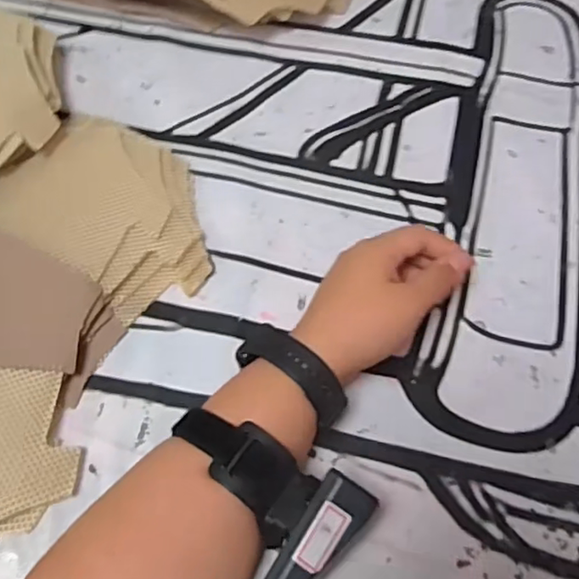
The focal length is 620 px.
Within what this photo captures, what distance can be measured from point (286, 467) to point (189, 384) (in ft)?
0.38

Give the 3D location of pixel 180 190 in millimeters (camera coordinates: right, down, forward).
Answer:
(-85, -76, 469)

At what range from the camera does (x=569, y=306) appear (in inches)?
17.73

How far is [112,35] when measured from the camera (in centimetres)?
57.3

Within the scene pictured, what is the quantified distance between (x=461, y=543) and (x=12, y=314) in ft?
1.02

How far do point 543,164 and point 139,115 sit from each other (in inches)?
13.06

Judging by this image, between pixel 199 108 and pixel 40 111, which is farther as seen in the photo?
pixel 199 108

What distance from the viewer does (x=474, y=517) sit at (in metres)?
0.38

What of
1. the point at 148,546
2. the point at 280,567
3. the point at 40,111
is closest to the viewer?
the point at 148,546

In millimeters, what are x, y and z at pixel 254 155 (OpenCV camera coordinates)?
(-31, -108, 502)

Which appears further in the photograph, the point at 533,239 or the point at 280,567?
the point at 533,239

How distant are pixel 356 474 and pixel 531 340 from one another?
0.499ft

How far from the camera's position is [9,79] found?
0.47 metres

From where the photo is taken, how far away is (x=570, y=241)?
477 millimetres

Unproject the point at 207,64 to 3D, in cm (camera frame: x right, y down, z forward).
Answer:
(-7.7, -20.4, 55.6)

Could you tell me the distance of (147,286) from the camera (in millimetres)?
437

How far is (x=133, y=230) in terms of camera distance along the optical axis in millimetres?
441

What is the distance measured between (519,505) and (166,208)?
0.30 meters

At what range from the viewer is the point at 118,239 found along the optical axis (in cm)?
43.6

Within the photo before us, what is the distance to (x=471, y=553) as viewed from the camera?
36.8cm

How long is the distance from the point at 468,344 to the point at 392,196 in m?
0.13

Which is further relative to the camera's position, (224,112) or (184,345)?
(224,112)

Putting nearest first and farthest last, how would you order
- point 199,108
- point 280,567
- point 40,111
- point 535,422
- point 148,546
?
point 148,546 < point 280,567 < point 535,422 < point 40,111 < point 199,108
